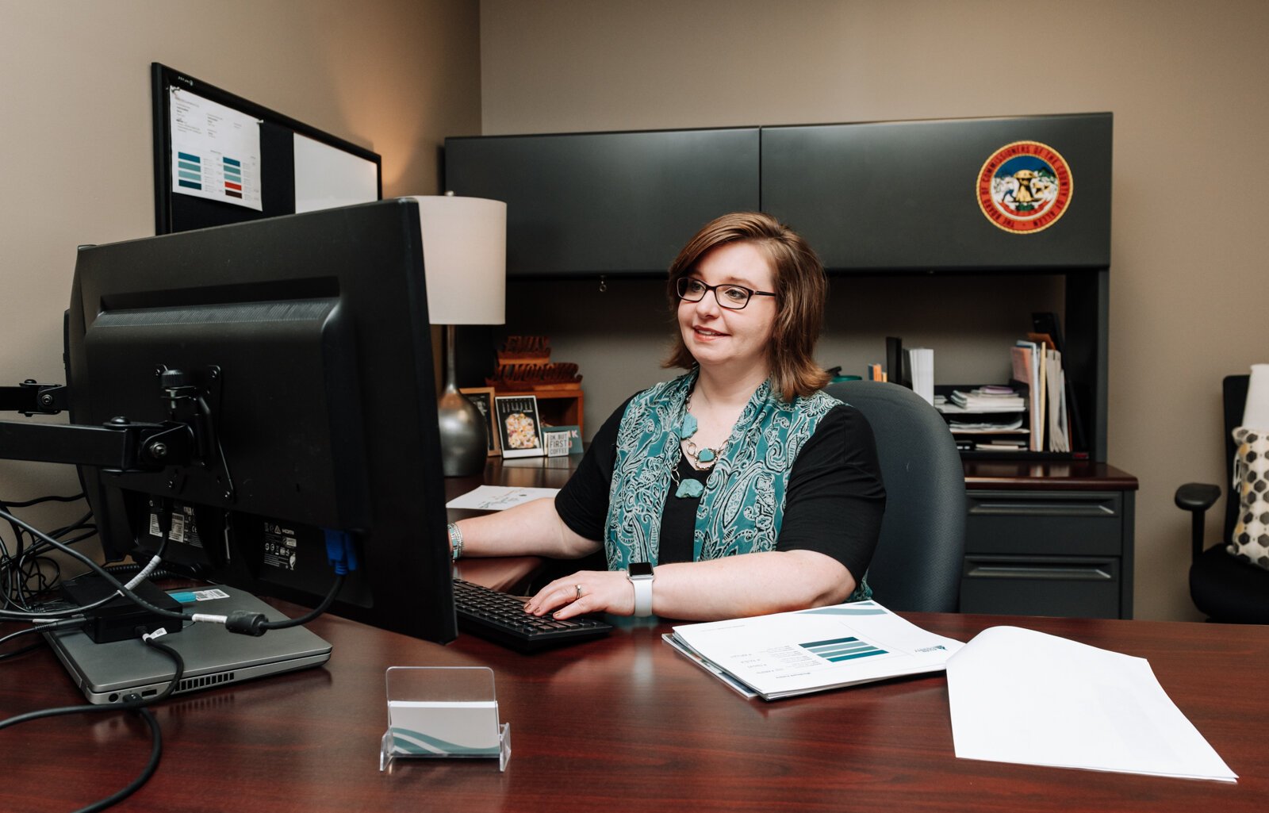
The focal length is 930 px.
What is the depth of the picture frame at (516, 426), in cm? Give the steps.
Edges: (515, 395), (522, 457)
Physical size ≈ 19.8 cm
Size in pixels = √((522 - 515)² + (457 - 395)²) = 62 px
Depth = focal length · physical size / size in pixels = 930 · 19.8 / 62 = 297.0 cm
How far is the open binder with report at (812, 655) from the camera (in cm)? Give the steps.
Edges: (664, 633), (961, 646)
Physical size ≈ 33.1 cm
Size in pixels = √((961 - 664)² + (646 - 633)²) = 297 px
Depth = focal length · physical size / size in pixels = 930 · 33.1 / 297 = 103.6 cm
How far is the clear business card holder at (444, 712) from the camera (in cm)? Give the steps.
Edges: (383, 735), (510, 735)
Physical size ≈ 10.9 cm
Size in pixels = 510 - 383 = 127 px
Depth = focal length · physical size / size in pixels = 930 · 10.9 / 127 = 79.8 cm
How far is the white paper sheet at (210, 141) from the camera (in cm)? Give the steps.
Edges: (170, 86), (260, 211)
Physical size ≈ 30.2 cm
Size in pixels = √((260 - 170)² + (211 - 86)²) = 154 px
Depth = focal length · physical size / size in pixels = 930 · 30.2 / 154 = 182.4 cm
